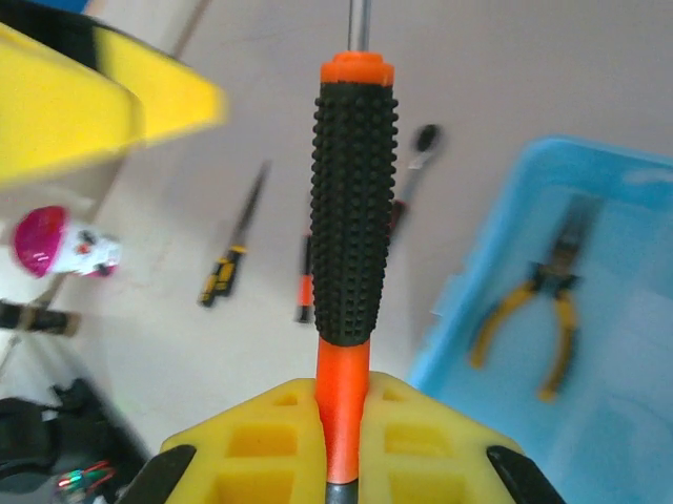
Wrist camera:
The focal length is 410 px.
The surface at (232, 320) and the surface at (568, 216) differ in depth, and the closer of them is the surface at (568, 216).
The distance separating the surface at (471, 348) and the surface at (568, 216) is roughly 0.130 meters.
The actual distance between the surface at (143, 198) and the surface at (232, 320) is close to 0.279 meters.
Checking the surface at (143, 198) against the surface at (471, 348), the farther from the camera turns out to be the surface at (143, 198).
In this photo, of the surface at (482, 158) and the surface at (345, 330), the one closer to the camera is the surface at (345, 330).
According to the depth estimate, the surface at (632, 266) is 0.299 meters from the camera.
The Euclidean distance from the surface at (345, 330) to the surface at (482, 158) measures 0.348 meters.
